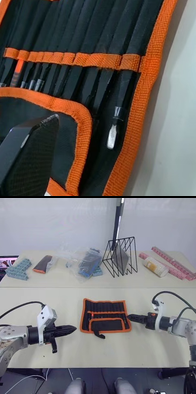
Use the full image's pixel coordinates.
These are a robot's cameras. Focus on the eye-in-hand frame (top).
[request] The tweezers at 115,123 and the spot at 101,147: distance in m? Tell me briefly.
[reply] The distance from the tweezers at 115,123 to the spot at 101,147 is 0.016 metres.
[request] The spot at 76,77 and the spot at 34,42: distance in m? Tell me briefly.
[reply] The distance from the spot at 76,77 to the spot at 34,42 is 0.085 metres.
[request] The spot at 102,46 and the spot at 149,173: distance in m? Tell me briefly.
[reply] The distance from the spot at 102,46 to the spot at 149,173 is 0.084 metres.
